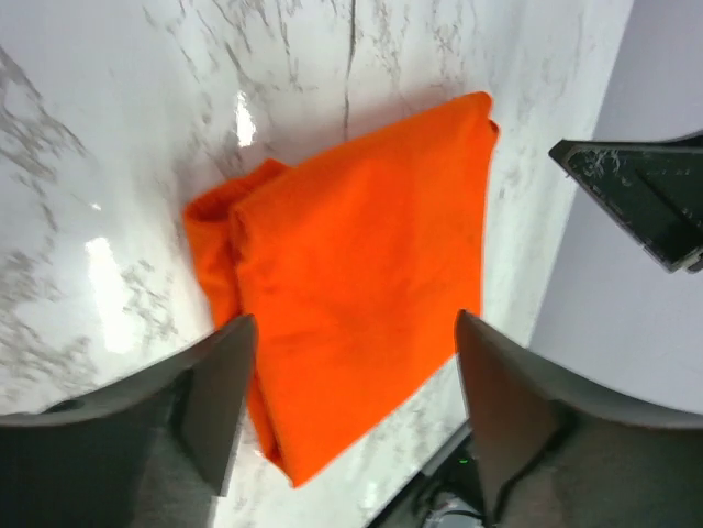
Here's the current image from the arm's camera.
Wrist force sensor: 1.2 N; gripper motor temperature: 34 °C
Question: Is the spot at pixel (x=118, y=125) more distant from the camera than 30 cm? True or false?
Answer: False.

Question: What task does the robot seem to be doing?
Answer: It seems to be folding or handling a piece of cloth on a table.

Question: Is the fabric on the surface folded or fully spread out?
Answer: Folded

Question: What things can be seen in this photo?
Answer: Orange cloth, marbled surface, gripper fingers, dark device parts

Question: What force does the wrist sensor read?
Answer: 1.2 N

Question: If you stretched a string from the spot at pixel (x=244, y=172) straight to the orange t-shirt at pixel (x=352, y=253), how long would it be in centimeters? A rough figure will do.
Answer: 7 cm.

